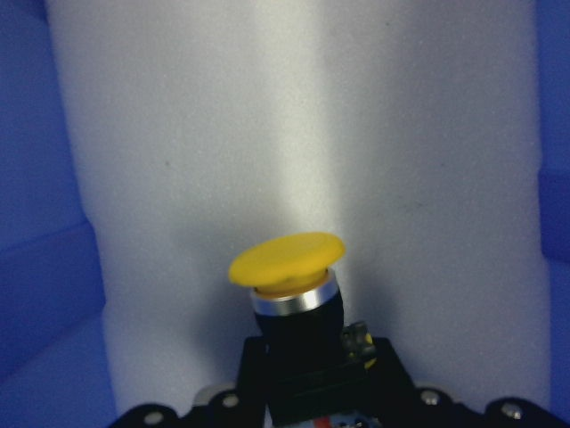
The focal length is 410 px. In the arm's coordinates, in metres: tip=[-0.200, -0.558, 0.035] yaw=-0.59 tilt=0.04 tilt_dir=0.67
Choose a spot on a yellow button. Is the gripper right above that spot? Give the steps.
Yellow button: at (283, 265)
Where the gripper would land: (318, 366)
Gap right in the image ≈ -0.012 m
Gap up in the image ≈ 0.044 m
Image right, in the arm's axes = (cos(yaw), sin(yaw)) = (cos(-0.59), sin(-0.59)) = (0.831, -0.556)
Image up, in the arm's axes = (-sin(yaw), cos(yaw)) = (0.556, 0.831)
Move = gap right × image right + gap up × image up = -0.012 × (0.831, -0.556) + 0.044 × (0.556, 0.831) = (0.014, 0.043) m
Goal = tip + move = (-0.200, -0.558) + (0.014, 0.043) = (-0.186, -0.515) m
Distance to move = √(0.014² + 0.043²) = 0.045 m
Lined up (within 0.02 m)? 0.045 ≥ 0.02, so no
